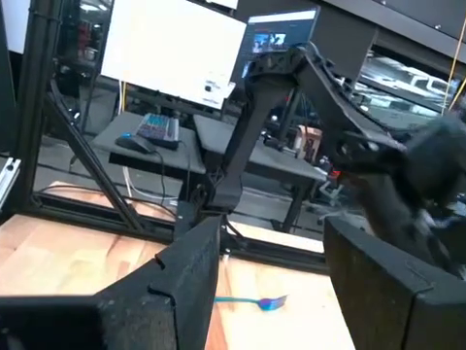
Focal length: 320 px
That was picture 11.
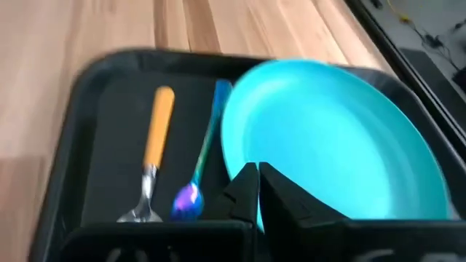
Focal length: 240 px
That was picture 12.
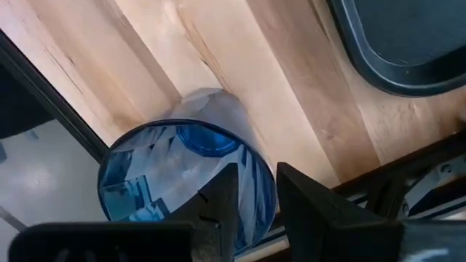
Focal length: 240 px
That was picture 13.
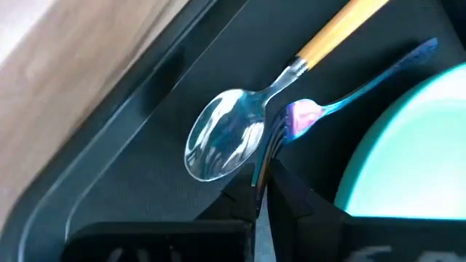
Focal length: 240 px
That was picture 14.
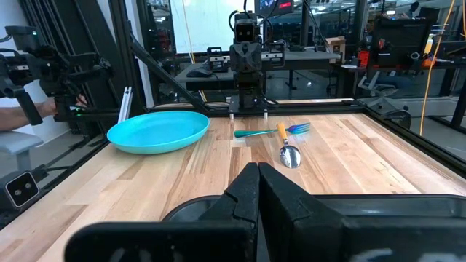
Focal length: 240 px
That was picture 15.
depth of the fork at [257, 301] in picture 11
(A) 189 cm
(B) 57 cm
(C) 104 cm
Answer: B
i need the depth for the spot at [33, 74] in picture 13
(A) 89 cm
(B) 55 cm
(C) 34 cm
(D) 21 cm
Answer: D
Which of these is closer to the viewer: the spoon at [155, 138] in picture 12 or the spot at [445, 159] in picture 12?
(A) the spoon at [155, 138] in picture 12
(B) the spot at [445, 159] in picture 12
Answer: A
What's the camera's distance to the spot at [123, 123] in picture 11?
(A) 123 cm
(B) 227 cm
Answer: A
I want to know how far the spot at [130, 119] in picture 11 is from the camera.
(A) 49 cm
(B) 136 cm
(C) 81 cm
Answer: B
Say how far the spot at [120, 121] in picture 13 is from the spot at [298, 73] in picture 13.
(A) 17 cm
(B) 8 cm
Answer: A
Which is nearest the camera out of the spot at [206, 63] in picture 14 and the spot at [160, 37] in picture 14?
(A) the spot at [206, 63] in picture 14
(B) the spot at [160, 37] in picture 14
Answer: B
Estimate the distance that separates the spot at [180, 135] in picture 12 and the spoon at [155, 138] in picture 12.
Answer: 3 cm
